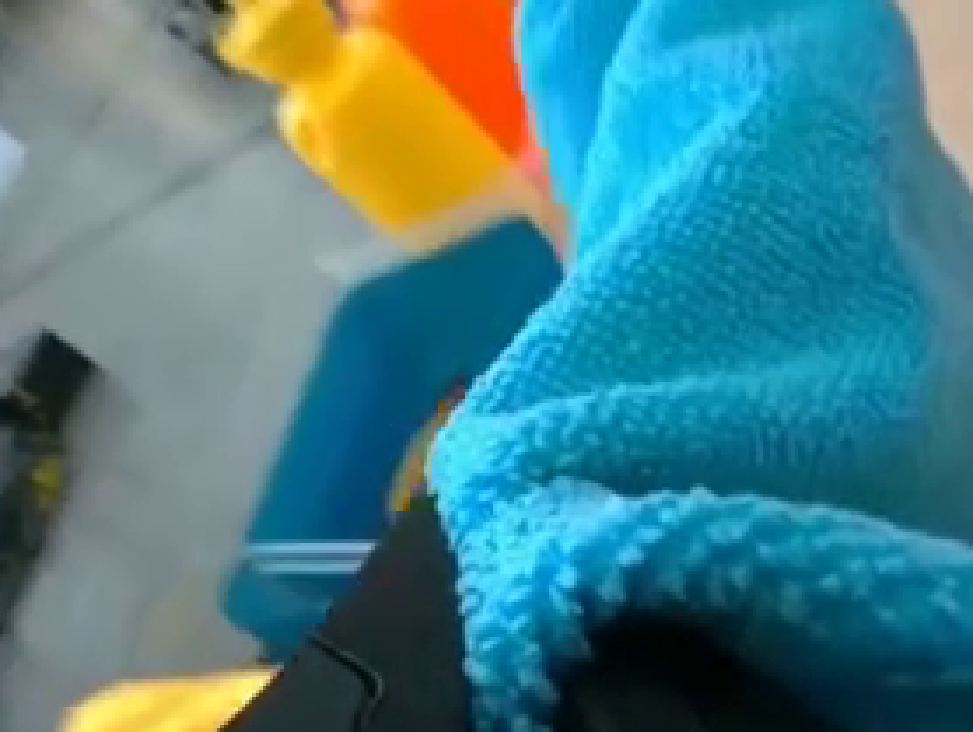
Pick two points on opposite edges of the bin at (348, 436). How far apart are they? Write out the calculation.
True size ≈ 20.1 cm
Edges: (225, 613), (492, 227)
Size in pixels = √((492 - 225)² + (613 - 227)²) = 469 px
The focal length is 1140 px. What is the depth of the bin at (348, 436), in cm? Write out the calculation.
Distance = focal length × true size / size in pixels = 1140 × 20.1 / 469 = 48.9 cm
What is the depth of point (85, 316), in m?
4.122
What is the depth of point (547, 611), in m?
0.077
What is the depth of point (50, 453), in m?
3.388
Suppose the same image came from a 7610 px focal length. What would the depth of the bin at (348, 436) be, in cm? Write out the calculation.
Distance = focal length × true size / size in pixels = 7610 × 20.1 / 469 = 326.1 cm
